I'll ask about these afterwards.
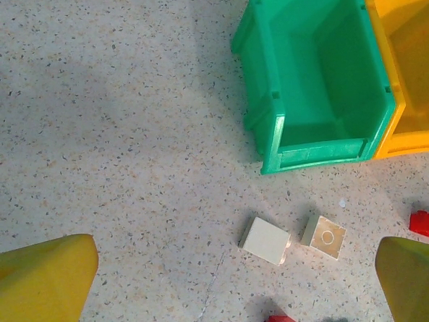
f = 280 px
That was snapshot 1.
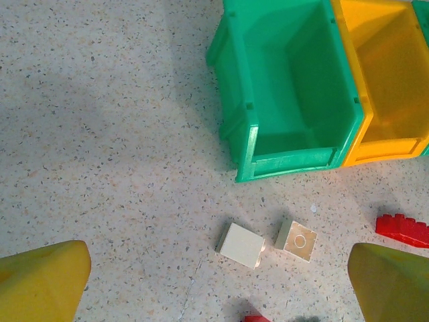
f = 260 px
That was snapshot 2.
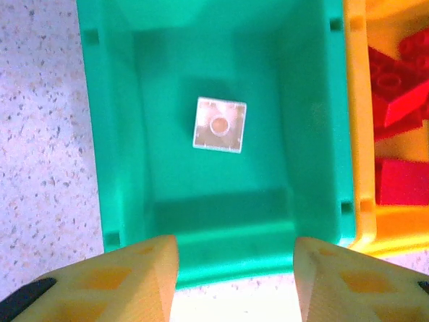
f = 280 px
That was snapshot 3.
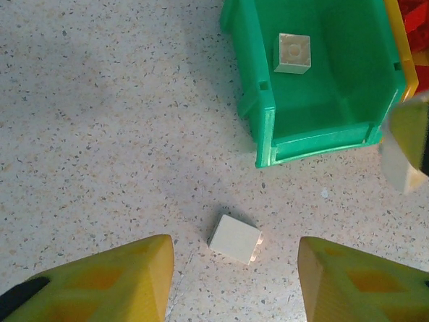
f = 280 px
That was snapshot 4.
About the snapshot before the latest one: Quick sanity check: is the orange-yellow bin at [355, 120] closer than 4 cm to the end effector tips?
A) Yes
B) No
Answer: B
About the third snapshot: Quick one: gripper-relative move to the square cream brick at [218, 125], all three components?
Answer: Left 1.1 cm; up 0.3 cm; forward 10.2 cm
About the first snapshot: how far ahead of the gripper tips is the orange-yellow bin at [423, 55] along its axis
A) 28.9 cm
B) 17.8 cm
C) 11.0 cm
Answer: A
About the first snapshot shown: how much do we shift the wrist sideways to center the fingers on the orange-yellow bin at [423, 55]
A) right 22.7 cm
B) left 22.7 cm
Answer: A
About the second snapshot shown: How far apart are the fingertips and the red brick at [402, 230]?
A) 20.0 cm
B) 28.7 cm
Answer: B
